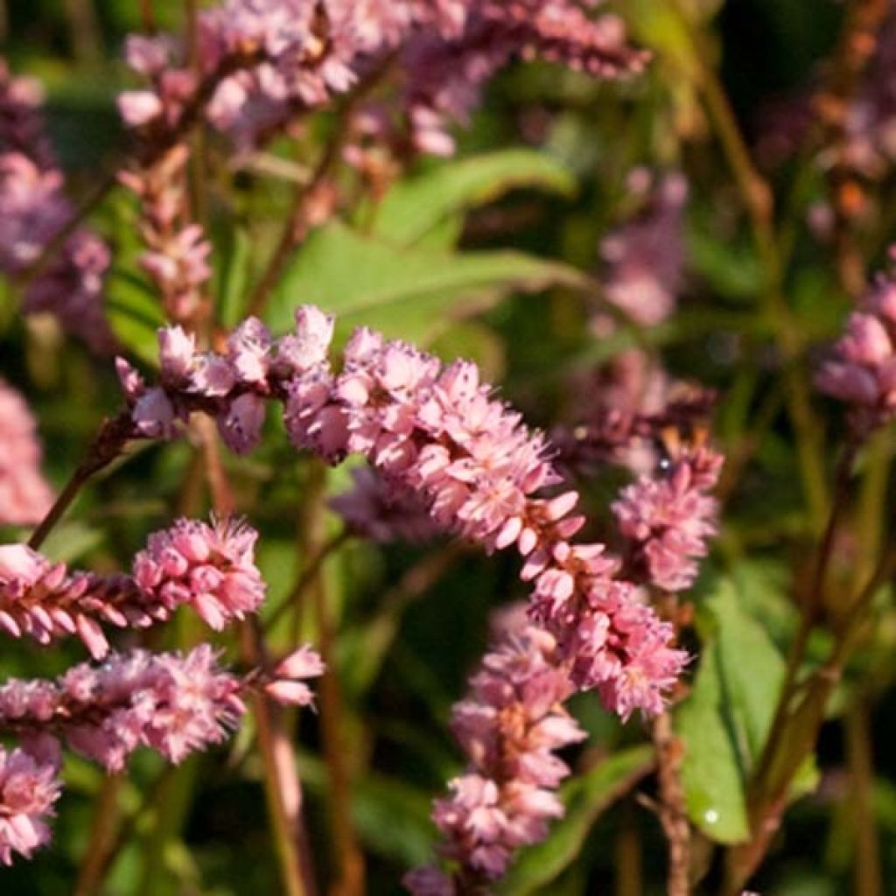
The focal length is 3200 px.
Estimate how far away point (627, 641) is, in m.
0.293
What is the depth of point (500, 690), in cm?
33.9
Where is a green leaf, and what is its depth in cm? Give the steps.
Location: (403, 284)
Endpoints: (280, 284), (589, 282)
Span in the image = √((589 − 280)² + (284 − 282)²) = 309 px
Physical span ≈ 4.2 cm
Distance = focal length × physical span / span in the image = 3200 × 4.2 / 309 = 43.5 cm
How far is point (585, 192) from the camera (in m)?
0.626
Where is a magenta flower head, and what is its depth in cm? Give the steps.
Location: (670, 519)
Endpoints: (648, 584), (694, 451)
Span in the image = √((694 − 648)² + (584 − 451)²) = 141 px
Physical span ≈ 1.5 cm
Distance = focal length × physical span / span in the image = 3200 × 1.5 / 141 = 34.0 cm
